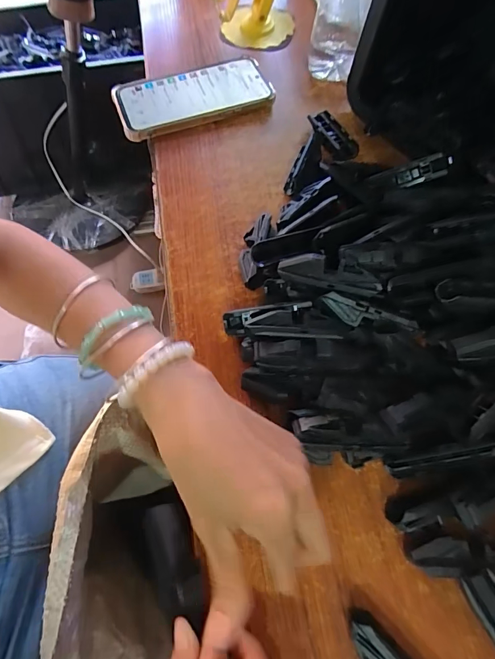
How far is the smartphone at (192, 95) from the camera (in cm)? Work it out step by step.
Edges: (119, 117), (264, 77)
True span across the view ≈ 16.5 cm
Span in pixels = √((264 − 119)² + (117 − 77)²) = 150 px
Focal length ≈ 400 px
Distance = focal length × true span / span in pixels = 400 × 16.5 / 150 = 44.0 cm
